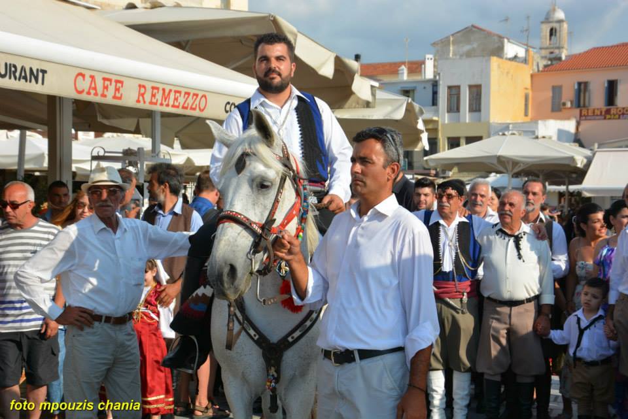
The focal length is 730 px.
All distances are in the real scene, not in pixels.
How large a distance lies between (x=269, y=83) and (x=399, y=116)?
6058mm

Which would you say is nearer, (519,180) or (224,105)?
(224,105)

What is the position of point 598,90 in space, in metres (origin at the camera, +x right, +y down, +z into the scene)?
(21.92, -9.16, 56.38)

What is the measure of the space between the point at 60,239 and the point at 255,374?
1.78 metres

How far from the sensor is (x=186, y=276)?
455 centimetres

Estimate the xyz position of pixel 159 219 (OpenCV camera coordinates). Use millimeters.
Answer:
(-1558, 99, 7379)

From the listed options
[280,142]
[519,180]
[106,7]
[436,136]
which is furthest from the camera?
[436,136]

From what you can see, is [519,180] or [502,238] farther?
[519,180]

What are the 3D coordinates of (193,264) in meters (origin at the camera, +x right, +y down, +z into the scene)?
(-0.74, 0.34, 4.50)

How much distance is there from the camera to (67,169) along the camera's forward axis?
27.9 feet

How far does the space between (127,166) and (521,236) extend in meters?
4.68

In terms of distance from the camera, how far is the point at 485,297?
744cm

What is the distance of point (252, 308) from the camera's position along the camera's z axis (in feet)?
13.3

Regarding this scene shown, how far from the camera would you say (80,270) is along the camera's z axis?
496cm

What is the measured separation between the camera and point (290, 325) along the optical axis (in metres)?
4.07

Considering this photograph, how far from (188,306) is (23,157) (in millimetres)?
7296

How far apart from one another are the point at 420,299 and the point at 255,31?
533cm

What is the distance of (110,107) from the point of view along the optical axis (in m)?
9.41

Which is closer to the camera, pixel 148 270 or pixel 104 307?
pixel 104 307

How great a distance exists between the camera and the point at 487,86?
54719mm

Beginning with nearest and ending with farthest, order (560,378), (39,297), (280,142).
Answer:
(280,142), (39,297), (560,378)

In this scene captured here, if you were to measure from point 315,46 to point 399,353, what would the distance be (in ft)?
18.0

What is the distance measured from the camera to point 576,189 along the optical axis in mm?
20516
